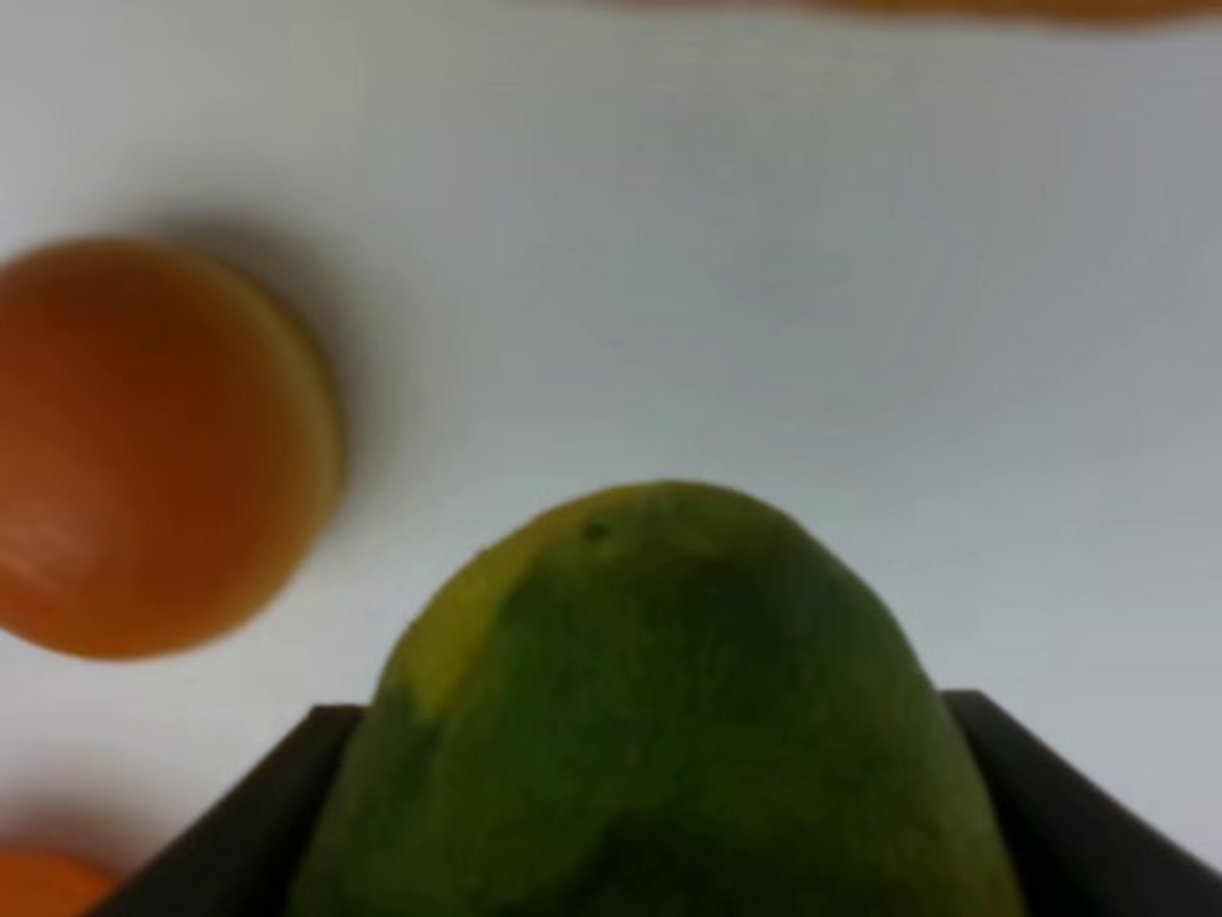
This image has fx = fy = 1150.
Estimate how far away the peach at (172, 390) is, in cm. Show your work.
True size ≈ 6.4 cm
Opposite edges: (172, 247), (172, 652)
Size in pixels = 652 - 247 = 405 px
Distance from the camera = focal length · true size / size in pixels = 1150 · 6.4 / 405 = 18.2 cm
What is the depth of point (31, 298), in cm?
16.7
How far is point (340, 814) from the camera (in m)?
0.090
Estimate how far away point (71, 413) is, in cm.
16.3
